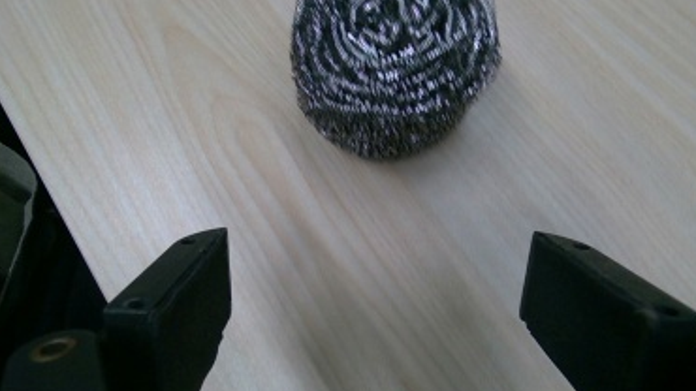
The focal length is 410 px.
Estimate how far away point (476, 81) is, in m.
0.106
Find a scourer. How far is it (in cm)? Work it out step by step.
Position in the image: (394, 66)
Edges: (294, 78), (491, 78)
Size in the image = 491 - 294 = 197 px
Actual size ≈ 5.4 cm
Distance from the camera = focal length * actual size / size in the image = 410 * 5.4 / 197 = 11.2 cm
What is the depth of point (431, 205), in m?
0.136
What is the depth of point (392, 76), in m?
0.104
